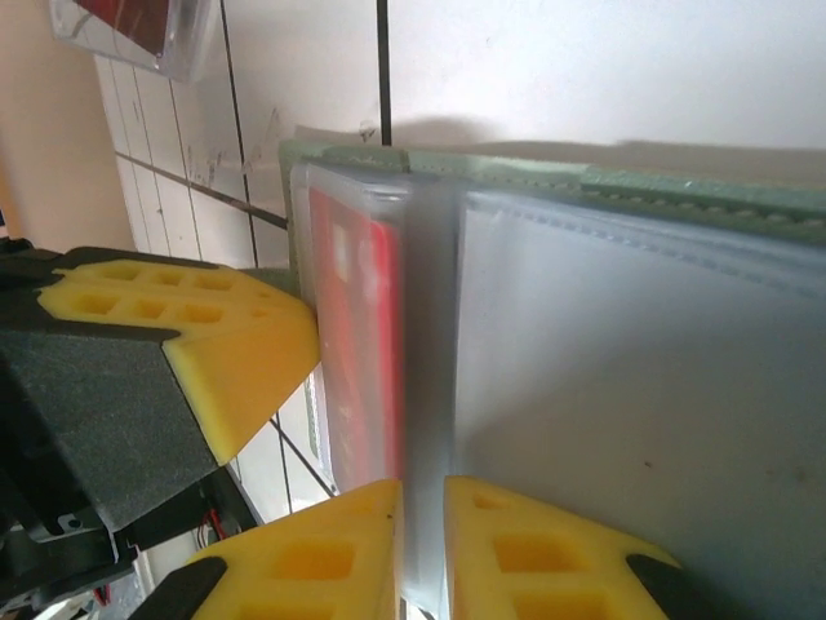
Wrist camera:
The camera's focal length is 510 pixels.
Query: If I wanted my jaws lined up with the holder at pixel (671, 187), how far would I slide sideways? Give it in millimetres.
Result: right 28mm
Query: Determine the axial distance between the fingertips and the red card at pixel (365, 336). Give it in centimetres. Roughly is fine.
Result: 2cm
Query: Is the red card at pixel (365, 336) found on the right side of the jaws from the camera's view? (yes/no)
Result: no
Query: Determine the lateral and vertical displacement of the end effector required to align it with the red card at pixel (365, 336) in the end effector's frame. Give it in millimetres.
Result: left 11mm / up 23mm
